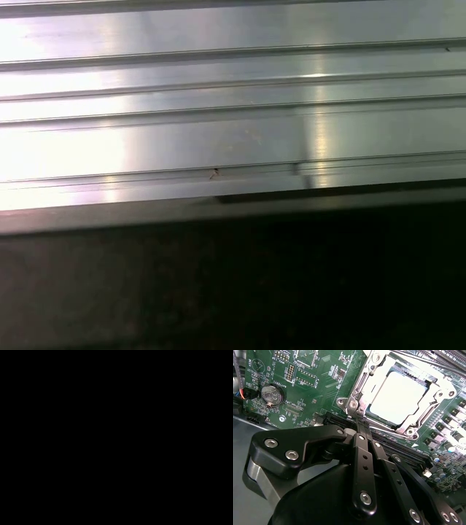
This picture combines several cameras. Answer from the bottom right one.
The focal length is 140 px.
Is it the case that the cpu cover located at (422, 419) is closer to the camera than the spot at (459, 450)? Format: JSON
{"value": true}
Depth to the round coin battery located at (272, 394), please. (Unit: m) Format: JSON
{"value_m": 0.144}
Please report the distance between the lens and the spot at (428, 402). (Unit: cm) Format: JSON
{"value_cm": 14.0}
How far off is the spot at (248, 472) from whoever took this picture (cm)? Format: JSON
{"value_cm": 7.4}
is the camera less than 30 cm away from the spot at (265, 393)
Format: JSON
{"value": true}
